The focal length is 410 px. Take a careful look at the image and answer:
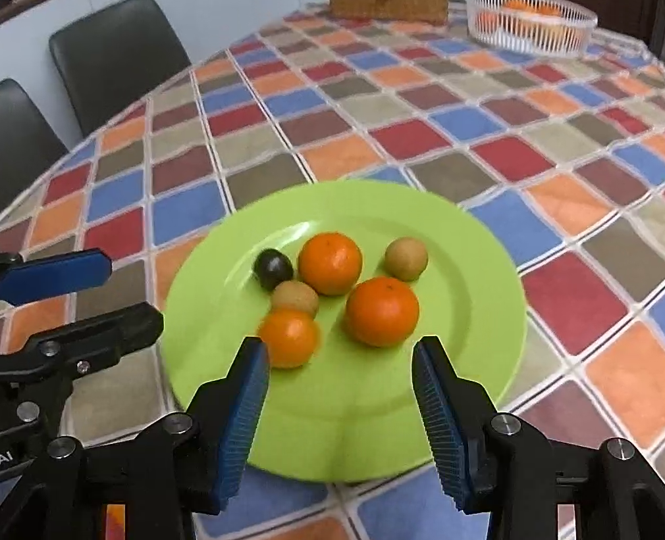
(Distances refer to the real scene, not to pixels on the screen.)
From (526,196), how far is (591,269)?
0.09m

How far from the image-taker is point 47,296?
147 millimetres

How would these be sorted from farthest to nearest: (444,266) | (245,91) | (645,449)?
(245,91), (444,266), (645,449)

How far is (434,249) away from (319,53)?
1.562 feet

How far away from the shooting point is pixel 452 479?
0.251 ft

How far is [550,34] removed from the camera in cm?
53.1

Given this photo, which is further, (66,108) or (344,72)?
(66,108)

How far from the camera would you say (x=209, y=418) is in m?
0.08

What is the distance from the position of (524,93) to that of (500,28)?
23.0cm

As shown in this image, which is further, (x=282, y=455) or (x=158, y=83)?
(x=158, y=83)

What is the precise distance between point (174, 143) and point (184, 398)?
33.3 cm

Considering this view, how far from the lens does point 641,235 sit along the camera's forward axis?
26.5 centimetres

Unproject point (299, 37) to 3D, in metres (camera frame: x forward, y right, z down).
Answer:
(0.670, -0.065, -0.433)

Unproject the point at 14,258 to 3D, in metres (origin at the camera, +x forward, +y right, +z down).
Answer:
(0.133, -0.134, -0.002)

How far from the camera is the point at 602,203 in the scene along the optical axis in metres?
0.30

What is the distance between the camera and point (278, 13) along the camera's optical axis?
1.53 metres

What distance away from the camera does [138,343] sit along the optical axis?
0.444 ft
